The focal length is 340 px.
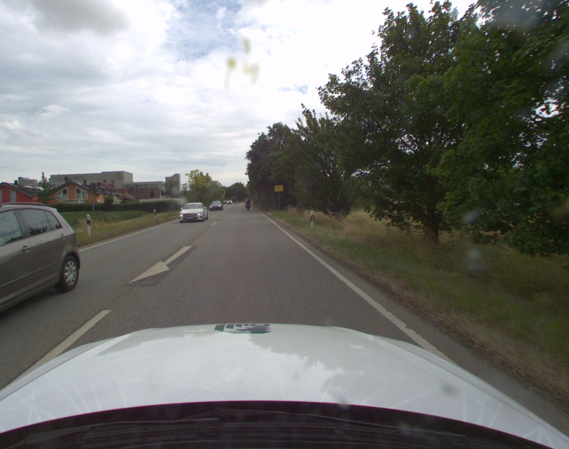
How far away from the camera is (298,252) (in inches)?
374

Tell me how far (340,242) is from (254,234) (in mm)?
5102

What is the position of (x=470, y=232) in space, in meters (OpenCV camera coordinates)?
(2.97, 0.10, 6.02)

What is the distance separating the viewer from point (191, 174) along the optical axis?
5750cm

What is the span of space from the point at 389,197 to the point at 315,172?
9.58m

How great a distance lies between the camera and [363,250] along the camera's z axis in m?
8.84

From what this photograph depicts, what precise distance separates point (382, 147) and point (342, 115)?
2057mm

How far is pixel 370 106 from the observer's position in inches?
330

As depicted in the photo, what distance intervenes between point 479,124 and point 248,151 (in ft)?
136

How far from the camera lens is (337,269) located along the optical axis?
7.41 m

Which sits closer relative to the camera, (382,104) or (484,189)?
(484,189)

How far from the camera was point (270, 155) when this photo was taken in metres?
38.8

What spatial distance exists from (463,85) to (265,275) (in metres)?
4.54

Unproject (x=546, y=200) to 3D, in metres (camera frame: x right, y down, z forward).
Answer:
(3.16, -0.32, 4.64)

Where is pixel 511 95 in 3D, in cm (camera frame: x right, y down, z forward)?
(312, -179, 508)

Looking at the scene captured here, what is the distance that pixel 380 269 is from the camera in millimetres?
6781

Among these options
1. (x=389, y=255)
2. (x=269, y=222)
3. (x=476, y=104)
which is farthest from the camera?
(x=269, y=222)

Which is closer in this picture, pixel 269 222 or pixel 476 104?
pixel 476 104

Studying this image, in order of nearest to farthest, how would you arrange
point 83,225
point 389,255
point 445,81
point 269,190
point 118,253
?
1. point 445,81
2. point 83,225
3. point 389,255
4. point 118,253
5. point 269,190

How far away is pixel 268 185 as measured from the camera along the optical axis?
42.4m

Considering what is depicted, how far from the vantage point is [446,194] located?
596 centimetres

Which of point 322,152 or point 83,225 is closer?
point 83,225

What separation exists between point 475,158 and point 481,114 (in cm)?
71
